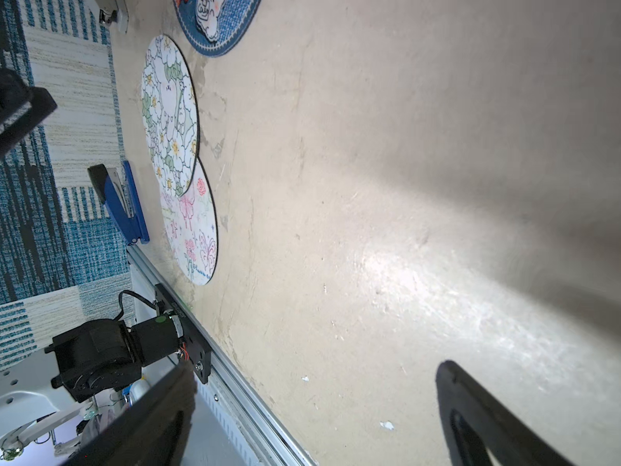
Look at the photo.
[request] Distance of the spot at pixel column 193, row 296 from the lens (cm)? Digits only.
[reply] 40.0
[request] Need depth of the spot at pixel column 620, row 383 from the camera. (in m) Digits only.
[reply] 0.097
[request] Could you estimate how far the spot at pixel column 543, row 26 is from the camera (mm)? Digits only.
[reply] 95
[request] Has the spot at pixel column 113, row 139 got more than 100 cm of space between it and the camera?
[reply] No.
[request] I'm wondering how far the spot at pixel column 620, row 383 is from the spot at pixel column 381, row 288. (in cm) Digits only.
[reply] 10.2
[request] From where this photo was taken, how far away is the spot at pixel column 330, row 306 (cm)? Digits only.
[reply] 20.0
